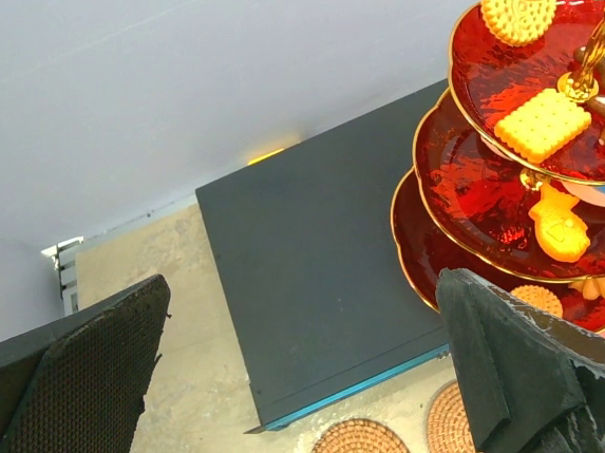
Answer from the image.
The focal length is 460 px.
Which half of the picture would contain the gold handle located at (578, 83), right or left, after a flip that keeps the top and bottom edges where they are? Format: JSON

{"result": "left"}

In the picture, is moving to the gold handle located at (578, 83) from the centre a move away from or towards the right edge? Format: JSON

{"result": "towards"}

